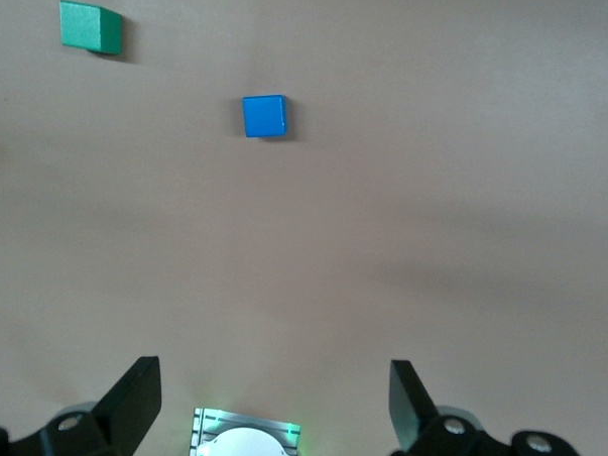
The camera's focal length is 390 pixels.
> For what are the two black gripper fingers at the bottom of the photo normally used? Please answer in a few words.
Grasping and holding objects.
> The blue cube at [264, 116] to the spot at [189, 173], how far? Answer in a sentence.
I get 15.1 cm.
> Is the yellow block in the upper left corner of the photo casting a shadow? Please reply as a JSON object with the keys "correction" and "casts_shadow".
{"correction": "The block in the upper left corner is green, not yellow.", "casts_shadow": true}
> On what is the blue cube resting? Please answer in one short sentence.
The blue cube is resting on a plain greyish-beige surface.
